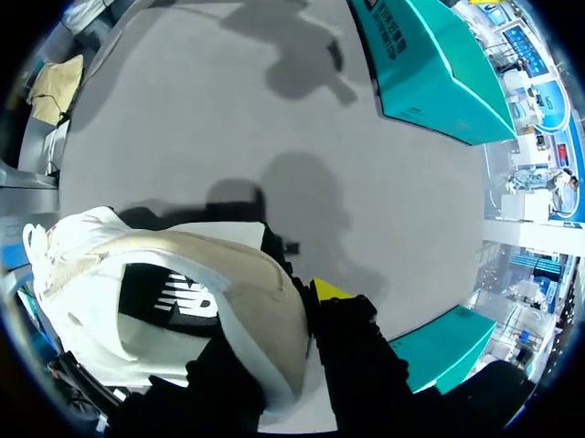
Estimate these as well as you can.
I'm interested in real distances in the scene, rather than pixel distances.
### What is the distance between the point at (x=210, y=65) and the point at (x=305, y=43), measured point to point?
15.4 centimeters

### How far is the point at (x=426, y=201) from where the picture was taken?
27.9 centimeters

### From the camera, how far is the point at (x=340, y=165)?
24.7 centimeters

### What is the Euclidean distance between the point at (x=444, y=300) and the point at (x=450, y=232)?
16.5 centimeters

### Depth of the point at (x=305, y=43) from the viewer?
22.8 centimeters

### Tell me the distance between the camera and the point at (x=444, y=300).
30.9 centimeters

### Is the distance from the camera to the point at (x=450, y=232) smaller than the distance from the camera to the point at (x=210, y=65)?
no

